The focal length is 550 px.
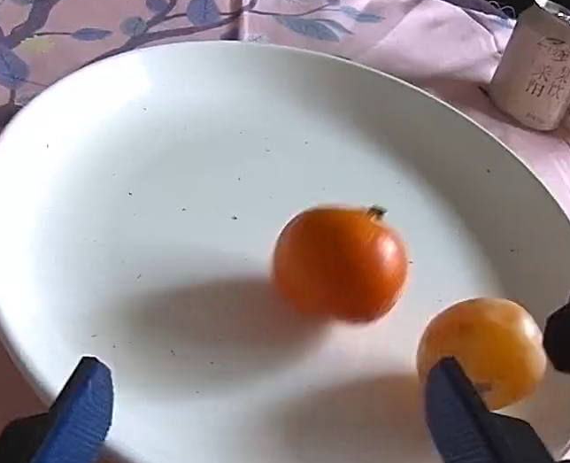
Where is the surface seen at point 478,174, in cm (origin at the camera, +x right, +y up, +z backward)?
(10.3, 3.0, -27.8)

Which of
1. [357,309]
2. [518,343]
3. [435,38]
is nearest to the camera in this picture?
[518,343]

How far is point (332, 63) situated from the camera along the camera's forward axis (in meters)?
0.300

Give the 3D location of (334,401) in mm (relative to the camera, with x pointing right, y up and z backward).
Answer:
(17, -57, -177)

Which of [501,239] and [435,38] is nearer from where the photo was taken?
[501,239]

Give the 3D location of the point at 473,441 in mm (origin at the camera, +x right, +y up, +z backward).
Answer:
(33, -37, -87)

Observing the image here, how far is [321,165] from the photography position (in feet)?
0.890

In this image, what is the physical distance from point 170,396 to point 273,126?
164 millimetres

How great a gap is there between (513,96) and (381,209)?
195 mm

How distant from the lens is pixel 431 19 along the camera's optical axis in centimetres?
48.9

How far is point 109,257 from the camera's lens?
19.6cm

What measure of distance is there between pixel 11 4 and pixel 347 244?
0.317 metres

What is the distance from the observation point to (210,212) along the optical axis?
227mm

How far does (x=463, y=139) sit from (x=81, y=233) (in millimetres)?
203

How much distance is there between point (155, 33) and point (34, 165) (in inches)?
7.23

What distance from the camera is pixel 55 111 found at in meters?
0.214

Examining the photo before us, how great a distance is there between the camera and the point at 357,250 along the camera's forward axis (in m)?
0.174

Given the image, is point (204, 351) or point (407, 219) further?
point (407, 219)

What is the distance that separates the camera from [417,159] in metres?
0.289

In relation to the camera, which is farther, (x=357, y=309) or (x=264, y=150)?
(x=264, y=150)

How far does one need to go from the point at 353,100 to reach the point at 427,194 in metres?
0.069

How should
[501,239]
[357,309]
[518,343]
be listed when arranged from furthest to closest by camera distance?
1. [501,239]
2. [357,309]
3. [518,343]

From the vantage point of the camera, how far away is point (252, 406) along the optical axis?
0.168 meters
